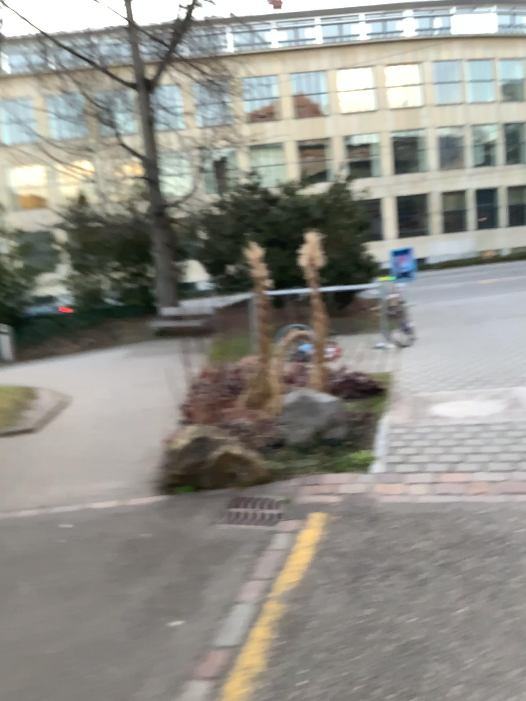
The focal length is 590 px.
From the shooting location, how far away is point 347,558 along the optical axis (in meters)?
3.02

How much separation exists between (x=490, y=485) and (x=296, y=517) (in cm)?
126

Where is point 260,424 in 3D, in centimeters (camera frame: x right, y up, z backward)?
(-1, -69, -497)

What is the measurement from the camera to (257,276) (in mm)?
4902

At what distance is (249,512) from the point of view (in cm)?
377

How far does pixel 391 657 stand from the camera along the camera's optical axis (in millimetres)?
2211

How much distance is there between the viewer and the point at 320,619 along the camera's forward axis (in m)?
2.51

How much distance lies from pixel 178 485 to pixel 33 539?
1053mm

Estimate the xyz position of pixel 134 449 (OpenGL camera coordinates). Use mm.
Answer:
(-1067, -890, -4941)

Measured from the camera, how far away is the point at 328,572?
114 inches

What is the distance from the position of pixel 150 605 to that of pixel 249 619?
0.50 m

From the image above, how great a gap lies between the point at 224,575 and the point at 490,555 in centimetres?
131

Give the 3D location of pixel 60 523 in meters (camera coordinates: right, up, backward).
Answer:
(-1.30, -1.16, -3.80)

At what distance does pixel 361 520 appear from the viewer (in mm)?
3488

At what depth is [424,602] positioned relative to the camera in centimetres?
254

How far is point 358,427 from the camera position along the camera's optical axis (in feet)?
15.9

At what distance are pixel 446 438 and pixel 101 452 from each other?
2.79 metres

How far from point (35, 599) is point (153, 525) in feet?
2.98
